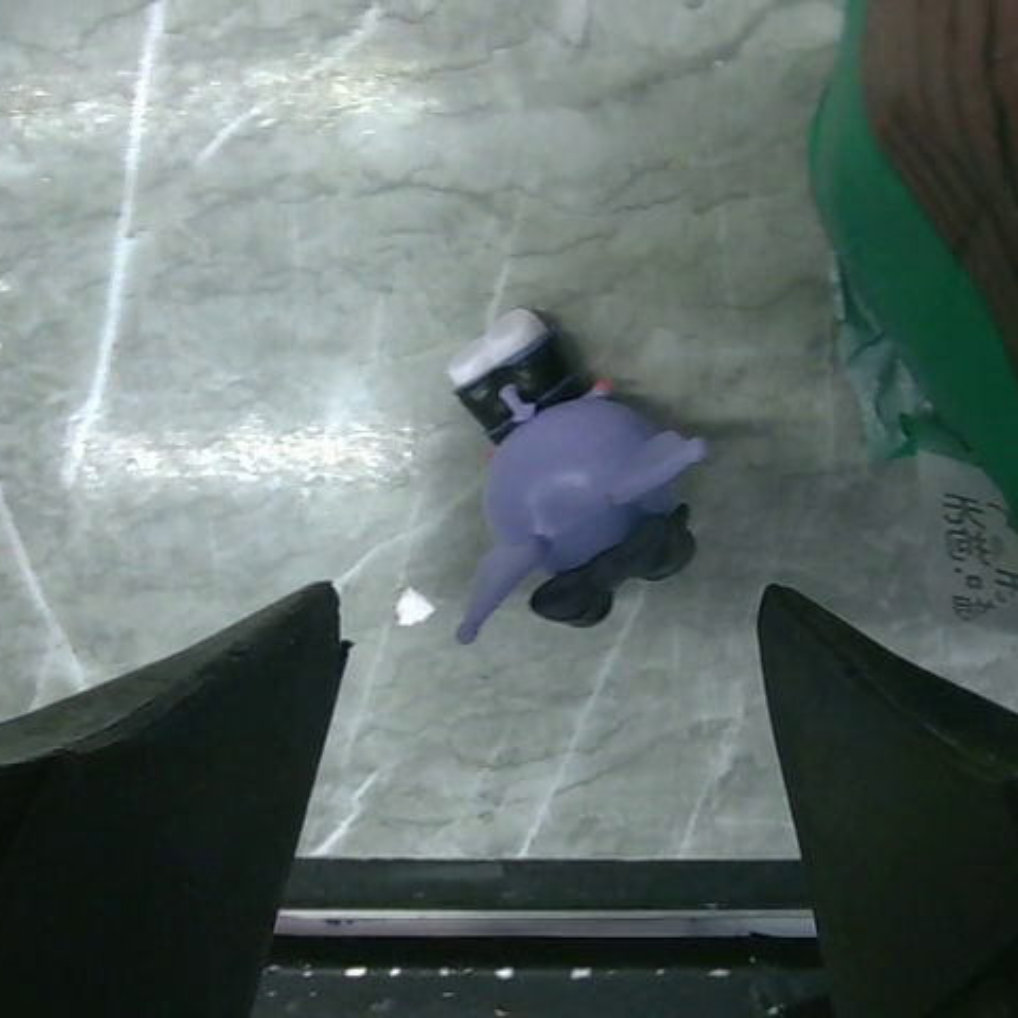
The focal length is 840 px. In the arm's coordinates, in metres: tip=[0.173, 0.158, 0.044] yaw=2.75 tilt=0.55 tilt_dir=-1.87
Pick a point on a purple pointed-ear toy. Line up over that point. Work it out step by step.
Purple pointed-ear toy: pixel (577, 499)
Going straight down, the gripper lands at: (548, 608)
Gap right in the picture: about 0.006 m
Gap up in the picture: about 0.021 m
Picture right, in the arm's axes = (cos(yaw), sin(yaw)) = (cos(2.75), sin(2.75)) = (-0.924, 0.382)
Picture up, in the arm's axes = (-sin(yaw), cos(yaw)) = (-0.382, -0.924)
Move = gap right * picture right + gap up * picture up = 0.006 * (-0.924, 0.382) + 0.021 * (-0.382, -0.924) = (-0.014, -0.017) m
Target = tip + move = (0.173, 0.158) + (-0.014, -0.017) = (0.159, 0.141) m
Length of the move = sqrt((-0.014)^2 + (-0.017)^2) = 0.022 m
Lined up before the move (within 0.02 m)? 0.022 >= 0.02, so no
